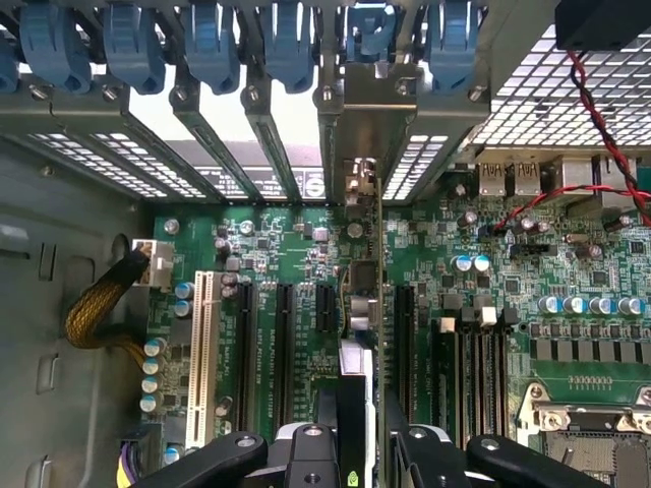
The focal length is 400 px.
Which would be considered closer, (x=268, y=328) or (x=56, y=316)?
(x=56, y=316)

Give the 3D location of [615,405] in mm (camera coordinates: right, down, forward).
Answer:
(148, 80, 201)

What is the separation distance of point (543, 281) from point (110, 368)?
0.738 ft

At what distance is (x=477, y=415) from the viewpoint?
20.0 centimetres

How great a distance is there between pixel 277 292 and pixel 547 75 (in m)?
0.152

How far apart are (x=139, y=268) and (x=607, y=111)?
194 millimetres

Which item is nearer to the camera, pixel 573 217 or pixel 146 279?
pixel 146 279

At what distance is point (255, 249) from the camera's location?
0.218m

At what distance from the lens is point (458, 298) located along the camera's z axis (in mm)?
209

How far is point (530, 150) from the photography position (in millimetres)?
187

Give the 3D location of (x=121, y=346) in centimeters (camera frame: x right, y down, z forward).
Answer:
(-10.2, 4.9, 19.9)

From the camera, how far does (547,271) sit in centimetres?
21.1

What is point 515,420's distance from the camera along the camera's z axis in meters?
0.202

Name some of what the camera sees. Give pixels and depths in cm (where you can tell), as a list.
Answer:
- gpu (362, 294)
- blue clips (213, 46): 9.7 cm
- braided yellow cable (97, 311)

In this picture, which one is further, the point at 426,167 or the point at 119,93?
the point at 426,167

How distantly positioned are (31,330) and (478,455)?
0.501ft

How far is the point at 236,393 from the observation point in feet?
0.677

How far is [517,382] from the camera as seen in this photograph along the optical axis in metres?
0.204
